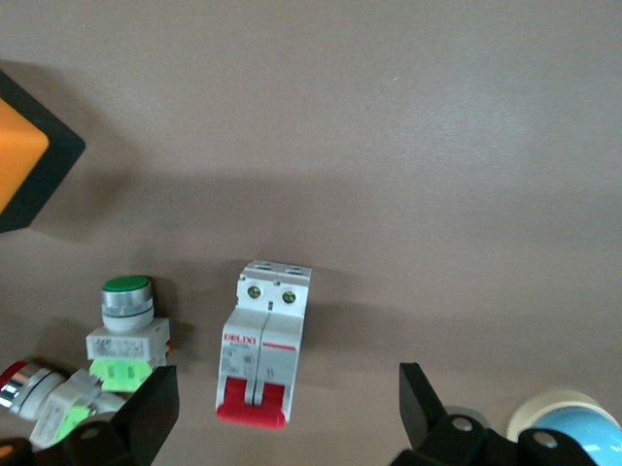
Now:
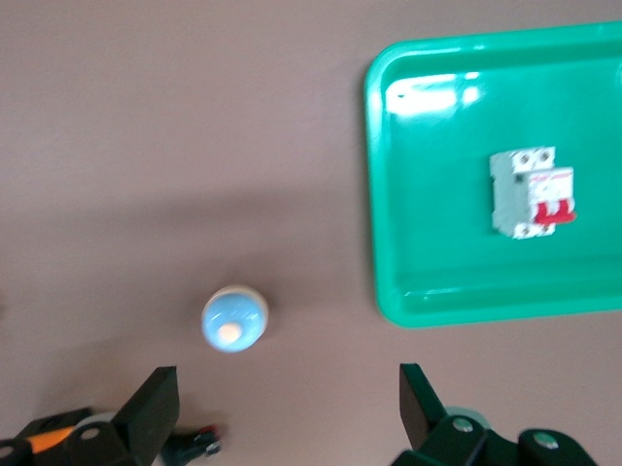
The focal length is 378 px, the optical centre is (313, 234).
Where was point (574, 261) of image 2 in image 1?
out of view
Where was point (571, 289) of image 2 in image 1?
out of view
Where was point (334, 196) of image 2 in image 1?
out of view
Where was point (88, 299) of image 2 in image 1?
[333, 370]
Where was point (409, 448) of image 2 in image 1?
on the gripper
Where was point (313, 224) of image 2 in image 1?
out of view
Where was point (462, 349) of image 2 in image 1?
out of view
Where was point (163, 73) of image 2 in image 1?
[586, 32]
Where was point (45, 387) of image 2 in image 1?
out of view
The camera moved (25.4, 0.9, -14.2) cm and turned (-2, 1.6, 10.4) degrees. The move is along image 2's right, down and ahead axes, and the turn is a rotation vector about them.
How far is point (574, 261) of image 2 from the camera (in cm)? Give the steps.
Same point in image 1: out of view, so can't triangulate
Depth by eye ≈ 39.0 cm
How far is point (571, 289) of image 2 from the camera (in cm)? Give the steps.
Same point in image 1: out of view, so can't triangulate
Depth by eye ≈ 38.1 cm
